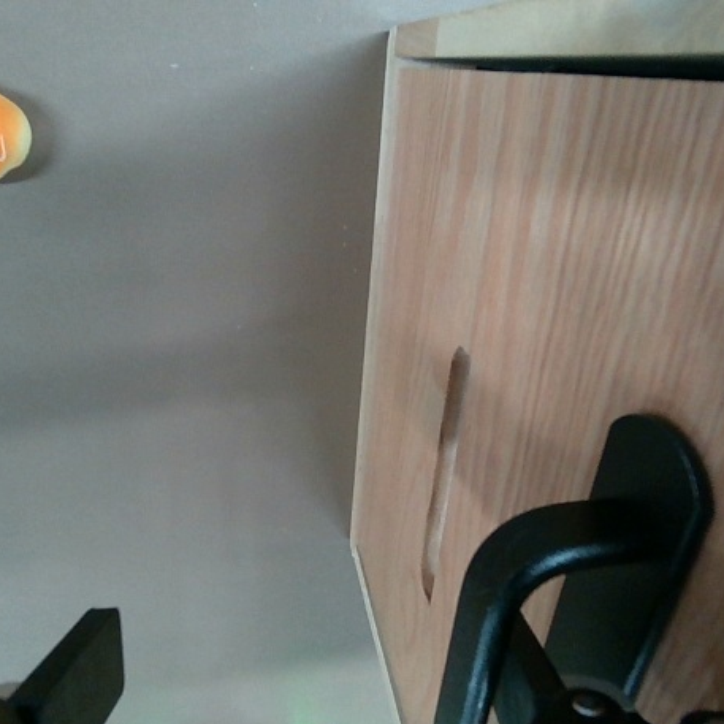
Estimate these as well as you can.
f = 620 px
distance gripper fingertips→the top drawer at pixel (x=624, y=284) (centimeters)?
Answer: 10.9 cm
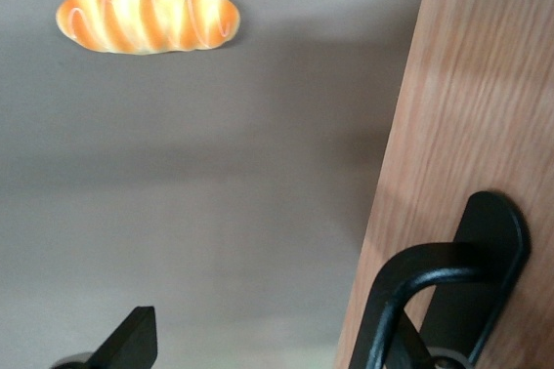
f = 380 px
distance gripper fingertips→the handle at pixel (x=435, y=266) (centimeters)?
Answer: 7.3 cm
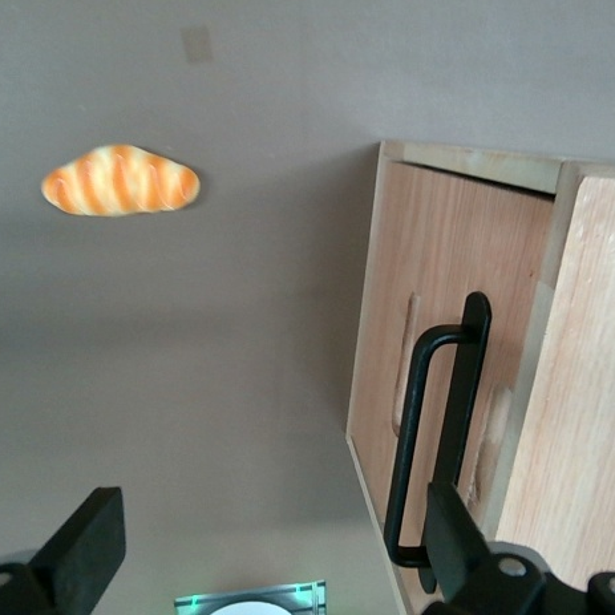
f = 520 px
distance gripper fingertips→the top drawer at pixel (x=433, y=288) (centimeters)?
Answer: 22.6 cm
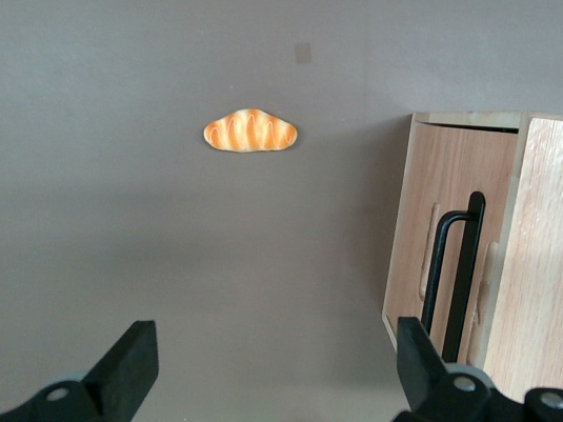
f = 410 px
distance gripper fingertips→the top drawer at pixel (x=443, y=234) (centimeters)?
Answer: 25.9 cm
